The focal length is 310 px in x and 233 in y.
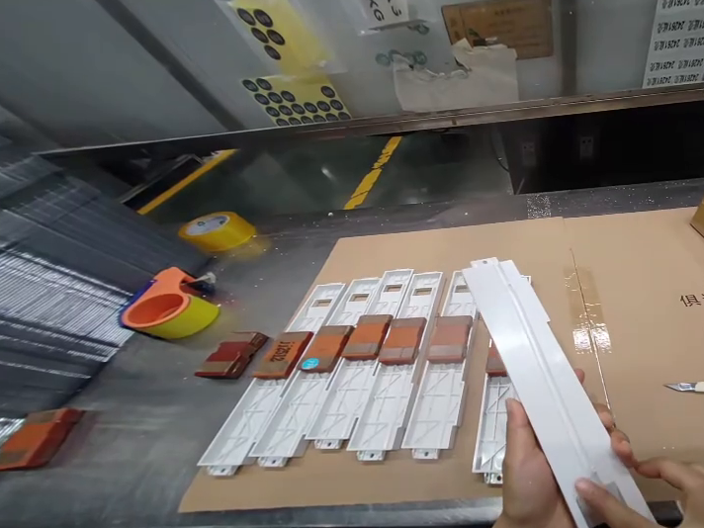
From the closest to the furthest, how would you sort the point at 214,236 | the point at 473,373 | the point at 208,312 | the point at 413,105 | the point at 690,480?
the point at 690,480 → the point at 473,373 → the point at 413,105 → the point at 208,312 → the point at 214,236

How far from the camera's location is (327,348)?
0.477 meters

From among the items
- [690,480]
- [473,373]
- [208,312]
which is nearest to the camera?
[690,480]

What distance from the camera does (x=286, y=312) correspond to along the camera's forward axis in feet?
2.060

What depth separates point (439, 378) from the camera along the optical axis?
1.211 feet

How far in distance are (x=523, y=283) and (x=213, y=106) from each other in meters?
0.674

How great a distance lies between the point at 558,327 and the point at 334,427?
0.304 metres

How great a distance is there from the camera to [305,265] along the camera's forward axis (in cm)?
72.4

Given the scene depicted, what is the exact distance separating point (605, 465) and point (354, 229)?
27.46 inches

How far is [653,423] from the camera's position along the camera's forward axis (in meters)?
0.197

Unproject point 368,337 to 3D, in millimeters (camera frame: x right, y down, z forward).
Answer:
(14, 128, 462)

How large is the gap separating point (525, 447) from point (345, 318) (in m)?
0.385

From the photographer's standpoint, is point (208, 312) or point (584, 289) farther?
point (208, 312)

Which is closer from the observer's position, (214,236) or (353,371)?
(353,371)

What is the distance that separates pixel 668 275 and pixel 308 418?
0.532 m

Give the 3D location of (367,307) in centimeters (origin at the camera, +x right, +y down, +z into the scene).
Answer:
(1.7, 8.5, 53.6)

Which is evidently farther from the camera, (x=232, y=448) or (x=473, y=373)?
(x=232, y=448)

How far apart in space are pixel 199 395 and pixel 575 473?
520mm

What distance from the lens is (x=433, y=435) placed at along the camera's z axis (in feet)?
1.050

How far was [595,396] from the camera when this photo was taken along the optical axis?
0.253 m

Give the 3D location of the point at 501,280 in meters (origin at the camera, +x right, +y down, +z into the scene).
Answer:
(0.115, 0.014, 0.260)

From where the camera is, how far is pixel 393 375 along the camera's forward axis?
41.0 cm

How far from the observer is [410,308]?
488 millimetres
